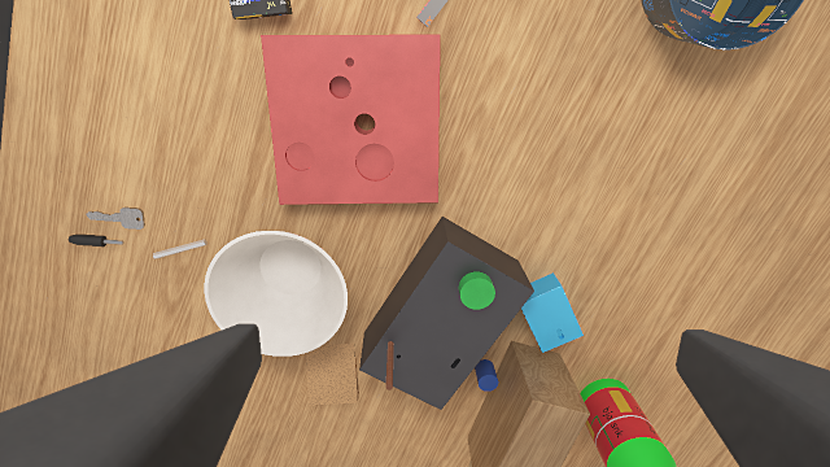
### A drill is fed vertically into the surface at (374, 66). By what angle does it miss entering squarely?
0°.

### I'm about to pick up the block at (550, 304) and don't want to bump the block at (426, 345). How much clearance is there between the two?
1.5 cm.

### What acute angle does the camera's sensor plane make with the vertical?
69°.

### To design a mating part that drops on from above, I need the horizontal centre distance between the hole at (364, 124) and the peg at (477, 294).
16.5 cm.

